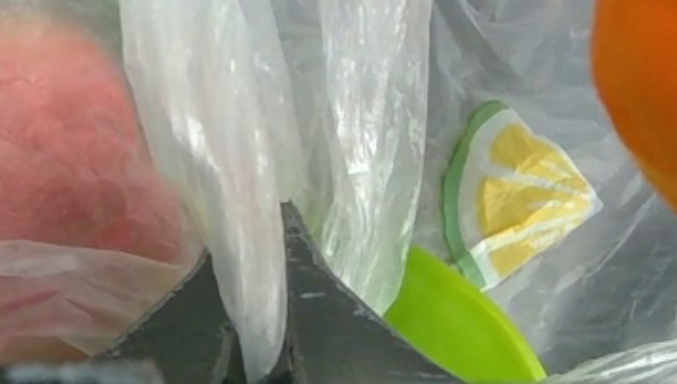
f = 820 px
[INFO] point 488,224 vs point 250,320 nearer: Point 250,320
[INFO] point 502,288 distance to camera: 0.269 m
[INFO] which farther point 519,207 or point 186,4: Point 519,207
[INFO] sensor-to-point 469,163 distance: 0.261 m
